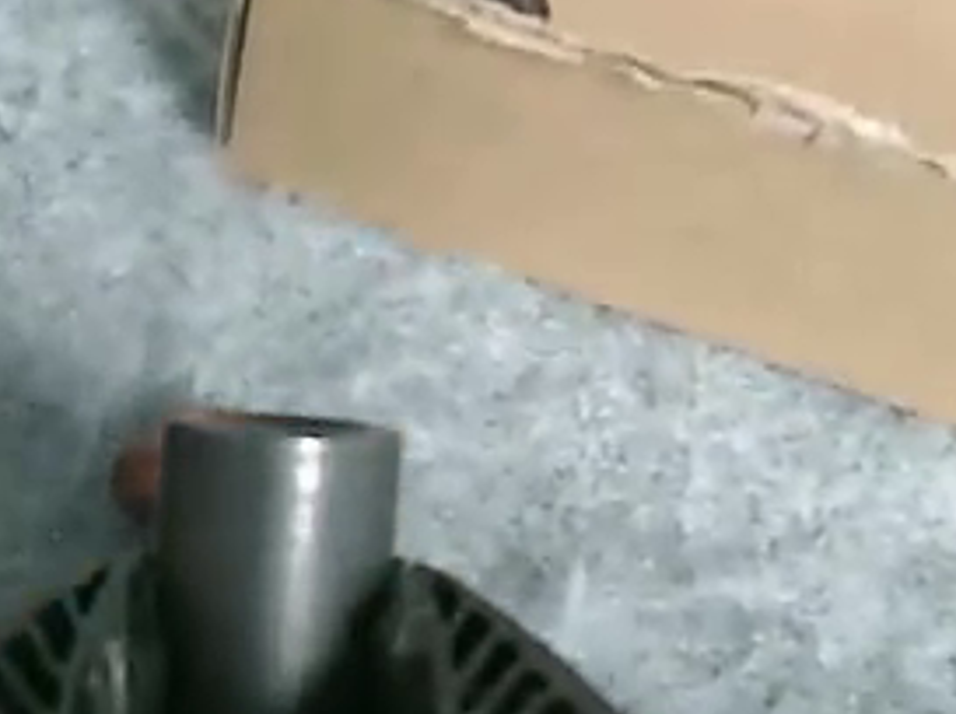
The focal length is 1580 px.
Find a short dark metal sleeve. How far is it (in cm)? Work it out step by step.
Pixel: (274, 551)
Edge pixels: (158, 651), (368, 669)
Span in pixels = √((368 - 158)² + (669 - 651)²) = 211 px
Actual span ≈ 1.6 cm
Depth = focal length · actual span / span in pixels = 1580 · 1.6 / 211 = 12.0 cm
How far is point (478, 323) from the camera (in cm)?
21.4
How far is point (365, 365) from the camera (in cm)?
20.7
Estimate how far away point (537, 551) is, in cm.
19.7
